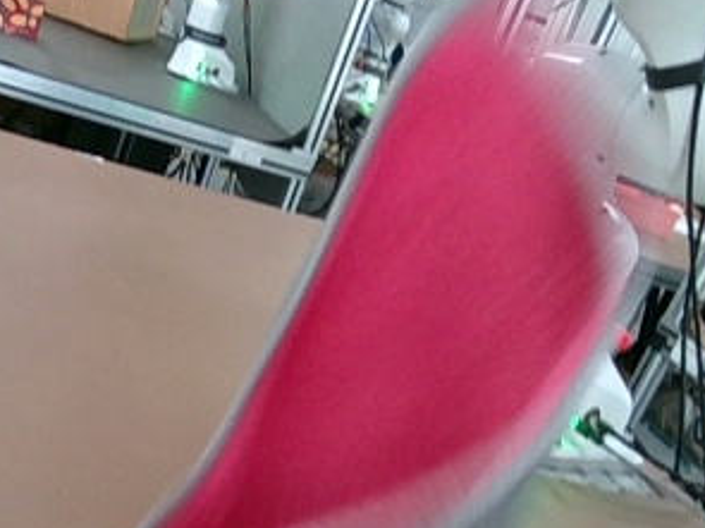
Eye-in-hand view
### Where in the image can you see the cloth? Not visible? Then just say "None".
(440, 318)

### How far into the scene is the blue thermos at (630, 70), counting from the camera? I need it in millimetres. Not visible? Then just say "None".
None

